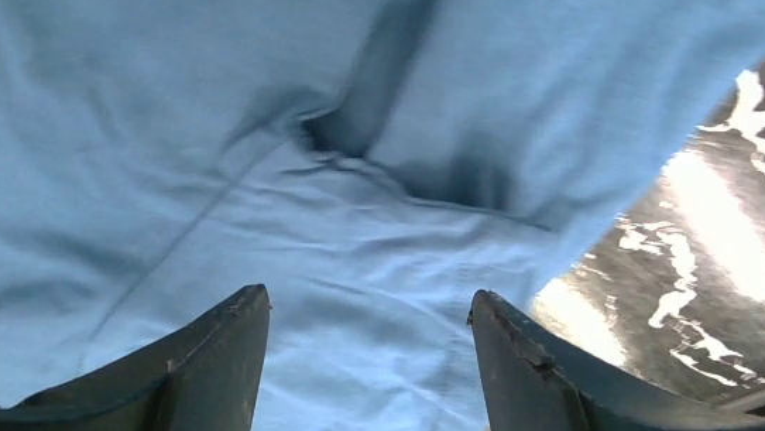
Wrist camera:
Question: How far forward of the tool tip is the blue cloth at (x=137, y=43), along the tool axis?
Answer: 0.059 m

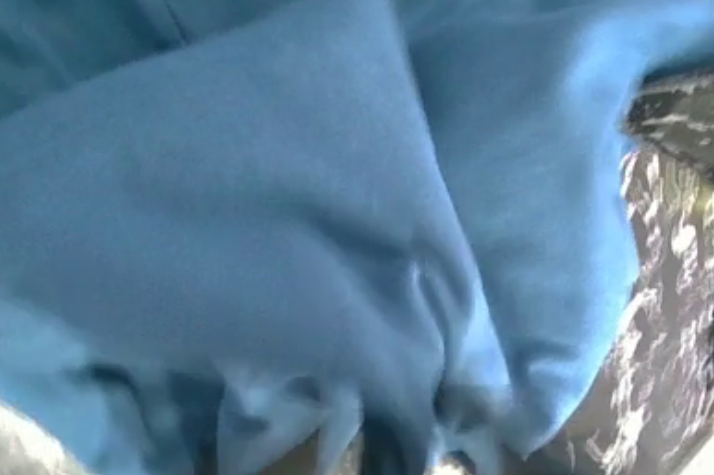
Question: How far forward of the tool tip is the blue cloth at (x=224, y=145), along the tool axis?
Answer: 0.050 m

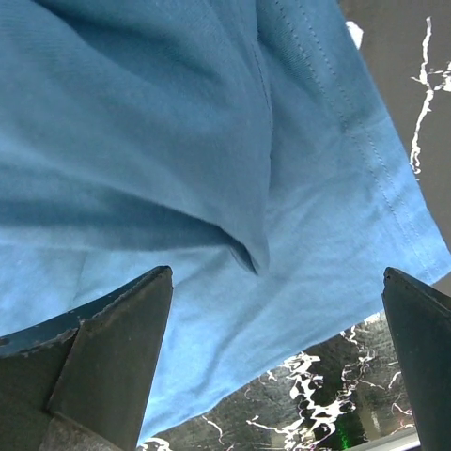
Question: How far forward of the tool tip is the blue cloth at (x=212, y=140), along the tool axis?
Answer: 0.028 m

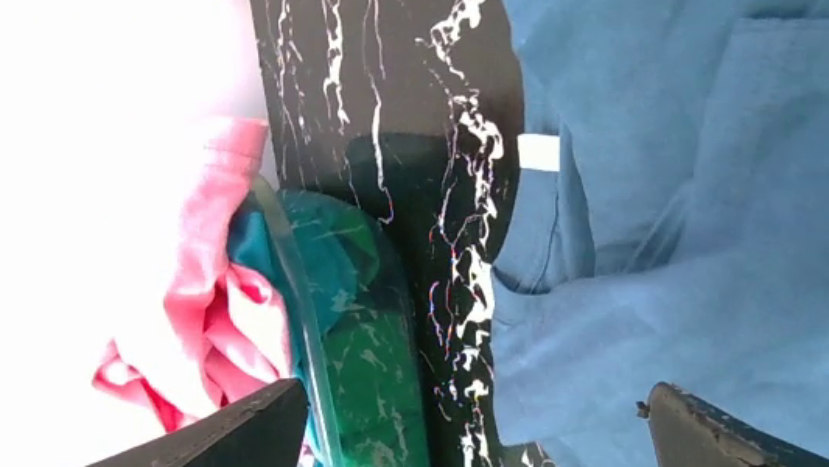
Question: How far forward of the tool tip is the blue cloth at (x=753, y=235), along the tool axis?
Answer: 0.053 m

